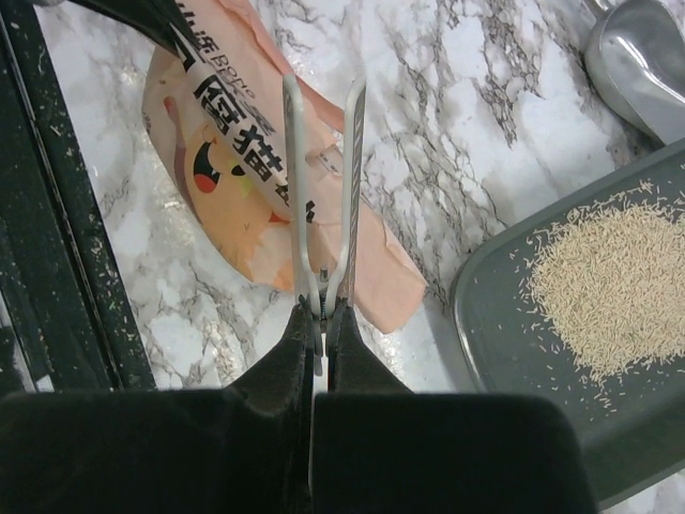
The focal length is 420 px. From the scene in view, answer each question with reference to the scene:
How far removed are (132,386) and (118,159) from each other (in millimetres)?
207

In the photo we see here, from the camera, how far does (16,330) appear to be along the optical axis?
360mm

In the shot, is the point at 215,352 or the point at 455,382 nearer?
the point at 215,352

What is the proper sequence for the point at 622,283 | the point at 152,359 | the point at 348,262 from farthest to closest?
the point at 622,283, the point at 152,359, the point at 348,262

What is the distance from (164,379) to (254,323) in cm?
9.4

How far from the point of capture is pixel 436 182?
392 mm

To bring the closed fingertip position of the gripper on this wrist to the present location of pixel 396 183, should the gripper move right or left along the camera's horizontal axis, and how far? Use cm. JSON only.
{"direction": "right", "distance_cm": 5.3}

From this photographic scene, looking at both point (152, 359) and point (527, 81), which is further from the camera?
point (527, 81)

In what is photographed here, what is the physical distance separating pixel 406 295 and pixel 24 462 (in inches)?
8.64

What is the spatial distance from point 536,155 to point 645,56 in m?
0.14

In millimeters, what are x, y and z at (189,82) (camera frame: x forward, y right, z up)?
(215, -80, 91)

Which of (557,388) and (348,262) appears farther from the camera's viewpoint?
(557,388)

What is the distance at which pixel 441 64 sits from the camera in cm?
38.8

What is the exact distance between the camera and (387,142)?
1.267 ft

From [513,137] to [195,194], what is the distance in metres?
0.29

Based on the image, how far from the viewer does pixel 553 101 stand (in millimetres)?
401

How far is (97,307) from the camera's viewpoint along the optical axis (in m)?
0.38

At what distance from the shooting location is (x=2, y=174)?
35.5 cm

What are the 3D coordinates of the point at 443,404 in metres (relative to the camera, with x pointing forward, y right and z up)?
(0.033, 0.008, -0.012)

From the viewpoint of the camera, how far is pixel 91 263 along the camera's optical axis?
1.247ft

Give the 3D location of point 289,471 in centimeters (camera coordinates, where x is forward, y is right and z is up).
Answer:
(5.9, -0.8, -3.0)

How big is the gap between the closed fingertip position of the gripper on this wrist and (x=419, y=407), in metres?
0.12

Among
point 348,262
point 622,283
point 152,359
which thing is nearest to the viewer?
point 348,262

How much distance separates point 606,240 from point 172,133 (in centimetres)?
39.4

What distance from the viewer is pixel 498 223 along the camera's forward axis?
0.40 m

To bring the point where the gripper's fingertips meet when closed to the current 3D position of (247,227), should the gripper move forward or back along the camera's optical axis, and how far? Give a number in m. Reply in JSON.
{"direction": "forward", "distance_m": 0.125}

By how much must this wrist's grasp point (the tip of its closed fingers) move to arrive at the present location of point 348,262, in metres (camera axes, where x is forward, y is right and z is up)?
(0.003, 0.007, 0.018)
